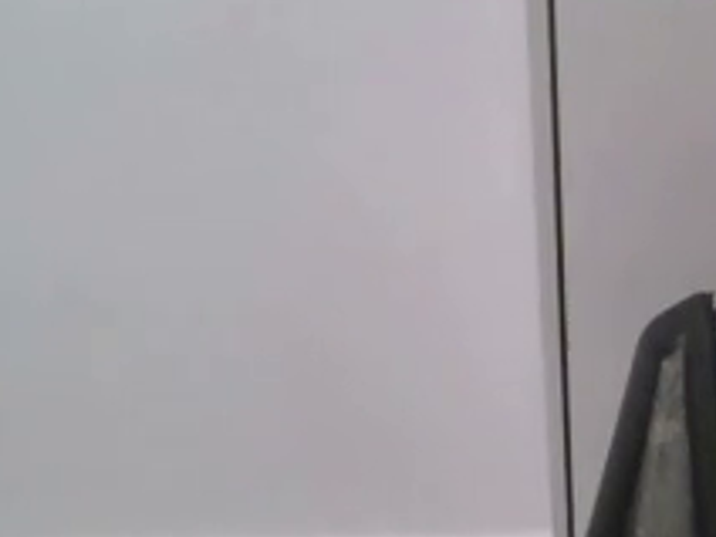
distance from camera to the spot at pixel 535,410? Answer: 92 cm
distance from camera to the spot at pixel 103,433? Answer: 101 cm
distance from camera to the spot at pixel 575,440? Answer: 57 cm
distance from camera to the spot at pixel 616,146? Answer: 47 cm
